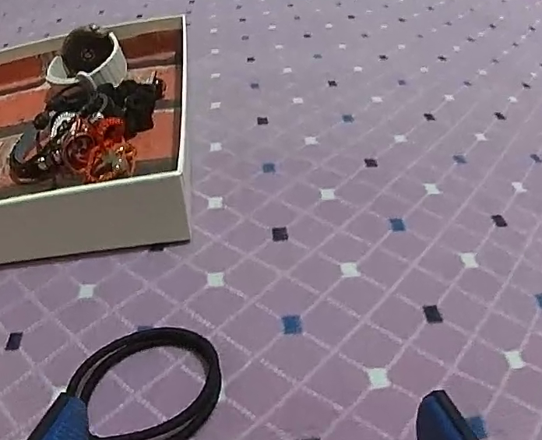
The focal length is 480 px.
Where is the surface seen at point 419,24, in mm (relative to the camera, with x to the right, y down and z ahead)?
(149, -199, 443)

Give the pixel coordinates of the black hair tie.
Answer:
[155, 392]

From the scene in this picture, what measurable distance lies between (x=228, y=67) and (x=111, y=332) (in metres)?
0.247

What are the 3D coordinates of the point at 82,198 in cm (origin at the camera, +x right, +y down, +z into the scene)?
(-7.4, -0.9, 18.0)

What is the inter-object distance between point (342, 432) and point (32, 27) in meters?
0.574

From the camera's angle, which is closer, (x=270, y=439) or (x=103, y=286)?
(x=270, y=439)

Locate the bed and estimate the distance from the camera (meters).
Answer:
(482, 151), 0.259 meters

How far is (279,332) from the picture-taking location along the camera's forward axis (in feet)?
0.541

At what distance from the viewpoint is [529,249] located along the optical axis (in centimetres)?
19.6

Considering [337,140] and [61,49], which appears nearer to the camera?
[337,140]

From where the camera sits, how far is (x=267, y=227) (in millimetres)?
210

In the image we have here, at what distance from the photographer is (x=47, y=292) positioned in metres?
0.181

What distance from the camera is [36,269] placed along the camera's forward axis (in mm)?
191

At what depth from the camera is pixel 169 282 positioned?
0.186 metres

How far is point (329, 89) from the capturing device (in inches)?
12.55

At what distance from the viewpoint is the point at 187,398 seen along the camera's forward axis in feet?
0.470

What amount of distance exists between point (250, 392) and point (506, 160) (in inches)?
7.83

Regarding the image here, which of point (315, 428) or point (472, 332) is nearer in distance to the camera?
point (315, 428)

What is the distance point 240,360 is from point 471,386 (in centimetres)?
7.9
